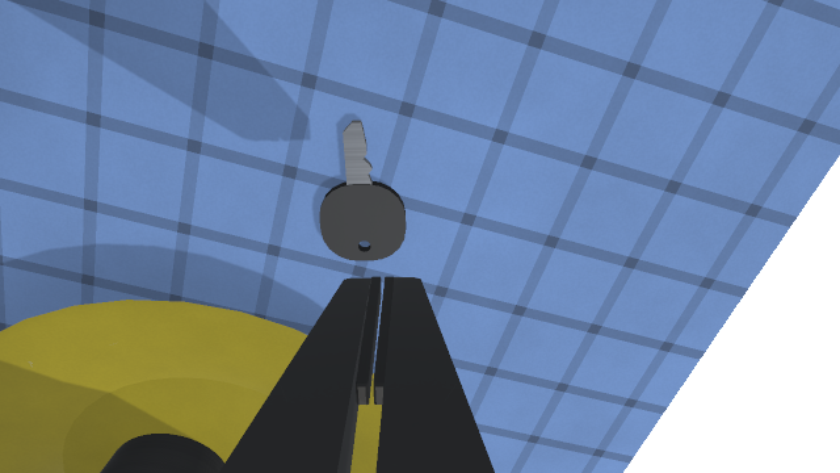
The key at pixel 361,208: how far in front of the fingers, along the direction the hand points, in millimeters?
Around 35 mm forward.
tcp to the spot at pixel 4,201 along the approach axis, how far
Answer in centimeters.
Looks like 3.7 cm.
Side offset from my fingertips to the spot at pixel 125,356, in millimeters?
89 mm left or so.
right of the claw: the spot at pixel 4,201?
No
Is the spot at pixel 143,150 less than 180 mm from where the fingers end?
Yes
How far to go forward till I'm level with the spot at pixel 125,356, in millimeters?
29 mm forward.
